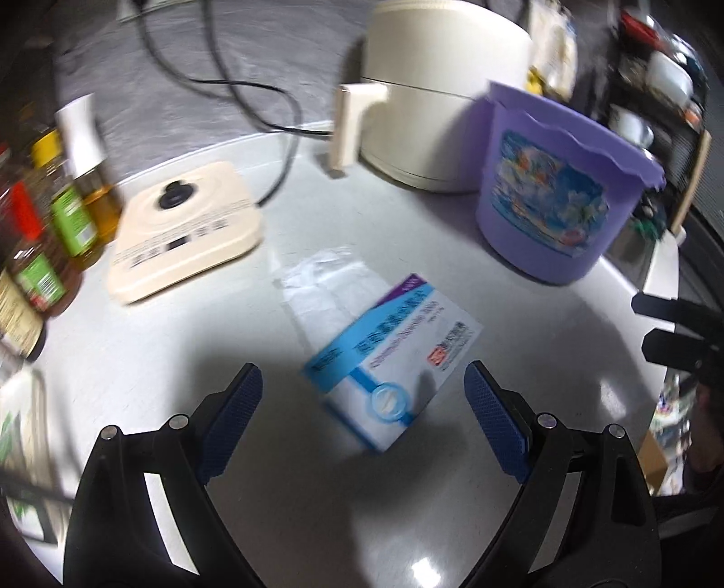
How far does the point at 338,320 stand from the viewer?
204 millimetres

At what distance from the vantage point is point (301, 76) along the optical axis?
1.076 feet

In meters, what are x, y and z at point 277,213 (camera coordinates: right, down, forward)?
(-0.095, -0.088, 0.298)

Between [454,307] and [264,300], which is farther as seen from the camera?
[264,300]

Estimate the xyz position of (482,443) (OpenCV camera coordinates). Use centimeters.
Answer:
(7.6, 9.6, 14.3)

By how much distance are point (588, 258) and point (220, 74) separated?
0.50 meters

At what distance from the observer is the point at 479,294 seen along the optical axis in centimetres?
22.8

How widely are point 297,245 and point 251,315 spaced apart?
88mm

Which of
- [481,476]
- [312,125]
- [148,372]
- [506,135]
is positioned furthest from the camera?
[312,125]

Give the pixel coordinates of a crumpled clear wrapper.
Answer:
(324, 282)

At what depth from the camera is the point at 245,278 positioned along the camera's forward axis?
0.746 feet

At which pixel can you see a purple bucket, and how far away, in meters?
(556, 190), 0.171 meters

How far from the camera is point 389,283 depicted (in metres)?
0.23

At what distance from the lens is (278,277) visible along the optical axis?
0.756 ft

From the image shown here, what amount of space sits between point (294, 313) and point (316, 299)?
0.02 m

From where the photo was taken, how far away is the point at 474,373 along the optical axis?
0.10m

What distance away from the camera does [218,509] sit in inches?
4.19

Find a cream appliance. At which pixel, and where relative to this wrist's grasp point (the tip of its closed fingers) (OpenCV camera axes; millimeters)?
[444,91], offset (89, -248, 102)

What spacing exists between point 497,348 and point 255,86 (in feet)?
1.45

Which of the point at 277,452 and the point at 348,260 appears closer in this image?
the point at 277,452
